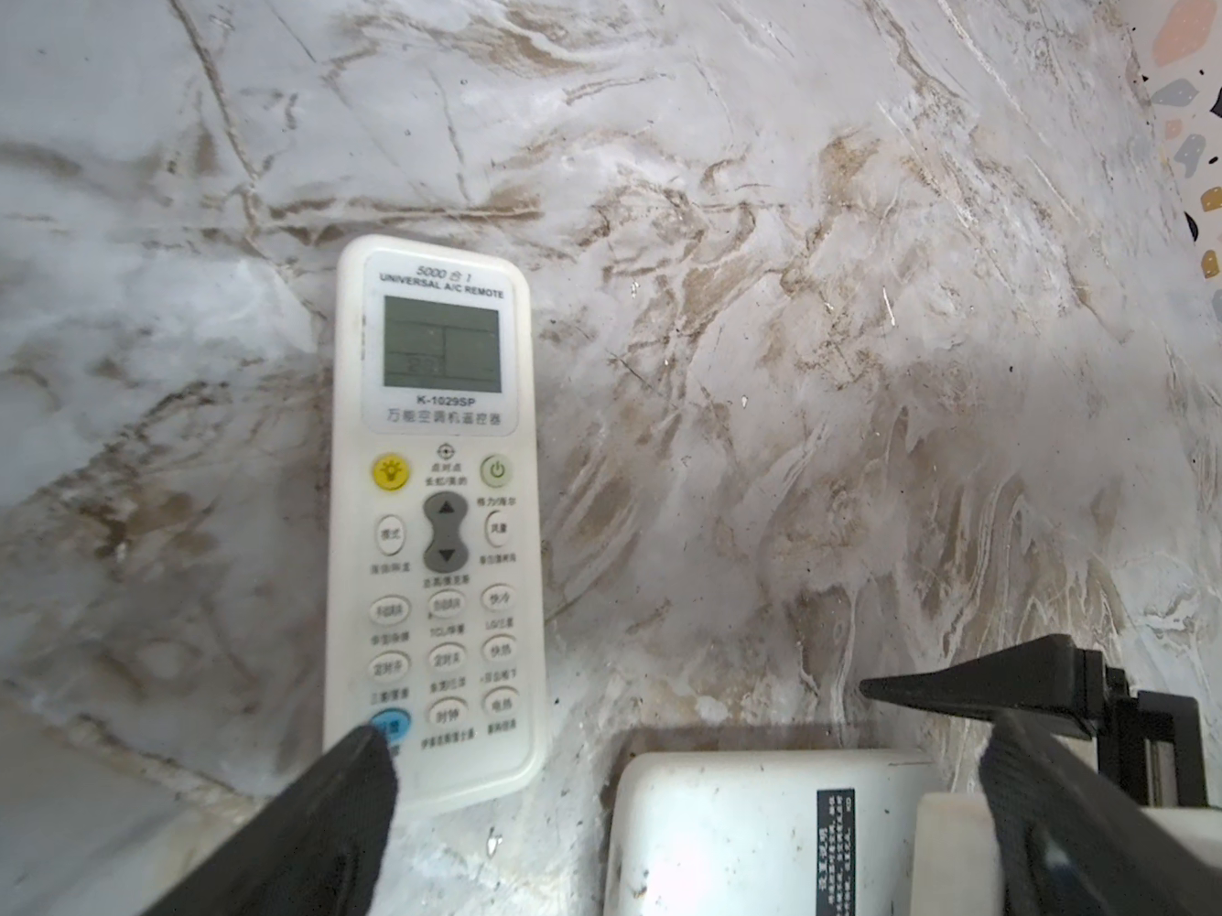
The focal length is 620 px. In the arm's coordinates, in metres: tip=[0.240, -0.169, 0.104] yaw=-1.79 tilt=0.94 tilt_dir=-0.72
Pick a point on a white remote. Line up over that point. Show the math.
White remote: pixel (433, 557)
Where the gripper would land: (518, 716)
Offset right in the picture ≈ -0.025 m
Offset up in the picture ≈ 0.033 m
Picture right, in the arm's axes = (cos(yaw), sin(yaw)) = (cos(-1.79), sin(-1.79)) = (-0.217, -0.976)
Picture up, in the arm's axes = (-sin(yaw), cos(yaw)) = (0.976, -0.217)
Move = offset right × picture right + offset up × picture up = -0.025 × (-0.217, -0.976) + 0.033 × (0.976, -0.217) = (0.038, 0.017) m
Goal = tip + move = (0.240, -0.169) + (0.038, 0.017) = (0.278, -0.152) m
Length of the move = √(0.038² + 0.017²) = 0.042 m
Lined up to begin with (within 0.02 m)? 0.042 ≥ 0.02, so no
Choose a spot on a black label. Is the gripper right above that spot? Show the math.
Black label: pixel (836, 802)
Where the gripper would land: (518, 716)
Offset right in the picture ≈ 0.111 m
Offset up in the picture ≈ -0.033 m
Picture right, in the arm's axes = (cos(yaw), sin(yaw)) = (cos(-1.79), sin(-1.79)) = (-0.217, -0.976)
Picture up, in the arm's axes = (-sin(yaw), cos(yaw)) = (0.976, -0.217)
Move = offset right × picture right + offset up × picture up = 0.111 × (-0.217, -0.976) + (-0.033) × (0.976, -0.217) = (-0.056, -0.101) m
Goal = tip + move = (0.240, -0.169) + (-0.056, -0.101) = (0.184, -0.270) m
Length of the move = √((-0.056)² + (-0.101)²) = 0.115 m
Lined up (within 0.02 m)? 0.115 ≥ 0.02, so no
